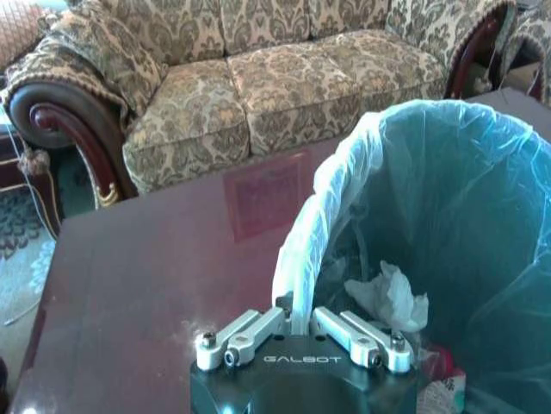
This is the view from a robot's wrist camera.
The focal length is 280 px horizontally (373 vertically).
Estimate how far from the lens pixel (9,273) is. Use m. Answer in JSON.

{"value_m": 1.33}

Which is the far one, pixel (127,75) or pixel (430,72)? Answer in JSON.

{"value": "pixel (430,72)"}

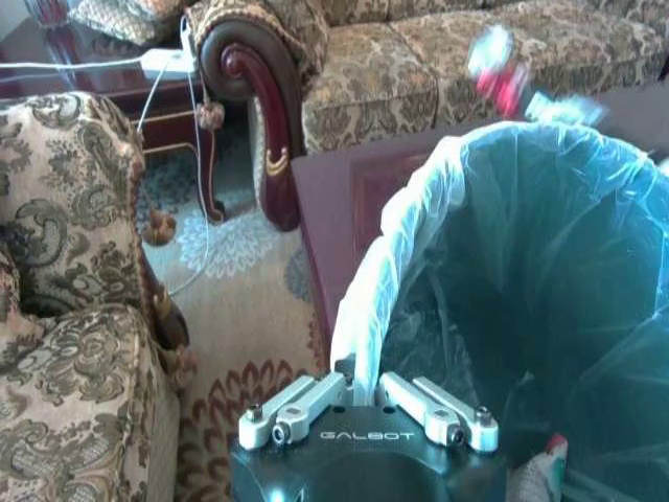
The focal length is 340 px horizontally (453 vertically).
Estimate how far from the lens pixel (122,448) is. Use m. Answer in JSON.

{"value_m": 0.54}

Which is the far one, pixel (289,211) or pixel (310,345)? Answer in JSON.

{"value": "pixel (289,211)"}

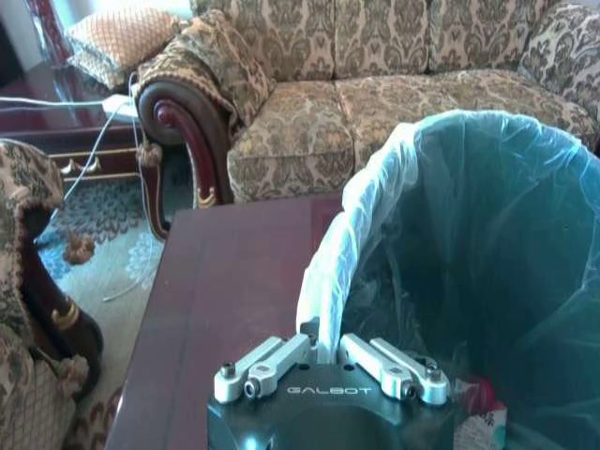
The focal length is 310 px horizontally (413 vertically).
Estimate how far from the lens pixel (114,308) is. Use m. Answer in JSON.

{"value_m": 1.34}

